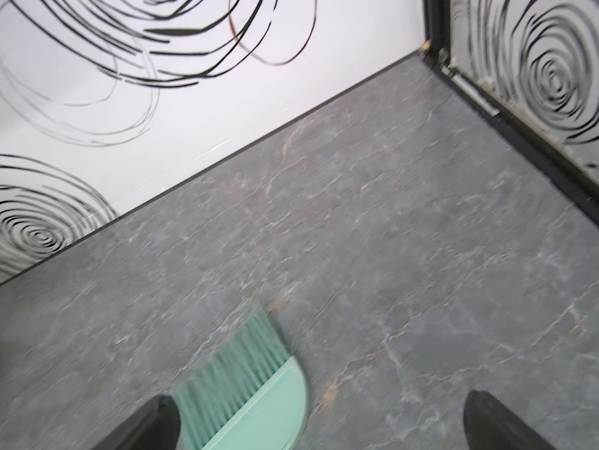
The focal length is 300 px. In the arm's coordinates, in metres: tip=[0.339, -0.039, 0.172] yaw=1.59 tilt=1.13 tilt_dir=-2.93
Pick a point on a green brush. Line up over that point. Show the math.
Green brush: pixel (241, 401)
Going straight down, the gripper lands at: (399, 441)
Gap right in the picture ~ -0.140 m
Gap up in the picture ~ 0.035 m
Picture right, in the arm's axes = (cos(yaw), sin(yaw)) = (cos(1.59), sin(1.59)) = (-0.019, 1.000)
Picture up, in the arm's axes = (-sin(yaw), cos(yaw)) = (-1.000, -0.019)
Move = gap right * picture right + gap up * picture up = -0.140 * (-0.019, 1.000) + 0.035 * (-1.000, -0.019) = (-0.032, -0.141) m
New position = tip + move = (0.339, -0.039) + (-0.032, -0.141) = (0.307, -0.180) m
Length of the move = sqrt((-0.032)**2 + (-0.141)**2) = 0.145 m
Lined up before moving (within 0.02 m)? 0.145 >= 0.02, so no
